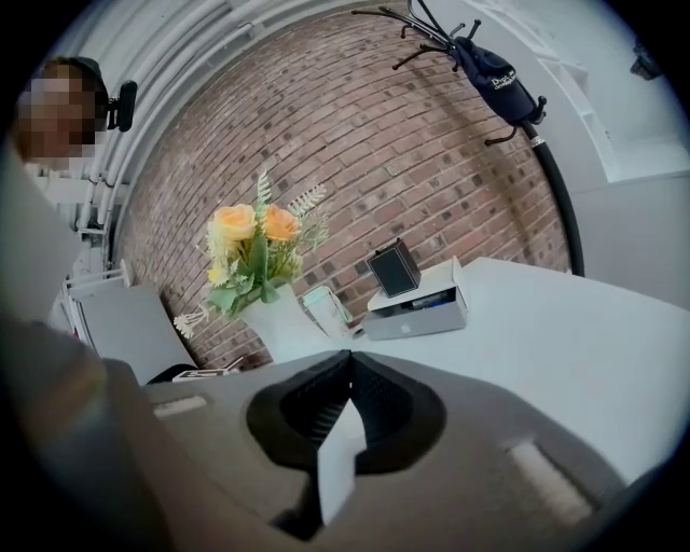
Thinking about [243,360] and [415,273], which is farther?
[243,360]

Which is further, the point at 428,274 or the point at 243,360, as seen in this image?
the point at 243,360

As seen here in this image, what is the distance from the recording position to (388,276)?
1.369 feet

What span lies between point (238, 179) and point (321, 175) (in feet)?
1.268

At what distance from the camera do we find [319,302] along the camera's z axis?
1.679ft

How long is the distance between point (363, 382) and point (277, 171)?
0.723 meters

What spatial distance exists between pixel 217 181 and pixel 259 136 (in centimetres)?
29.0

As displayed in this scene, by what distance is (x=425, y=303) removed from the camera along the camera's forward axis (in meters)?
0.419

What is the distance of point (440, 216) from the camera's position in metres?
0.518

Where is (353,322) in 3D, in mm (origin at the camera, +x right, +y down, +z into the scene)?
(25, 191, 611)

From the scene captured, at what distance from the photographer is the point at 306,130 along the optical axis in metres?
0.516

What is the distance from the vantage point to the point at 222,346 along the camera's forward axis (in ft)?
2.460

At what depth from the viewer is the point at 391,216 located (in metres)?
0.541

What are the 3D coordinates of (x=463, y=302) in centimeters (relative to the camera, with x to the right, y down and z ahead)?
(23.5, 5.9, 28.6)

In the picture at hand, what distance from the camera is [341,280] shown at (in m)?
0.603

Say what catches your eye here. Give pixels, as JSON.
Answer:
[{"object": "flowers", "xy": [253, 253]}]

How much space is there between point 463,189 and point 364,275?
0.494 metres

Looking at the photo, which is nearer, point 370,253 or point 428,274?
point 428,274
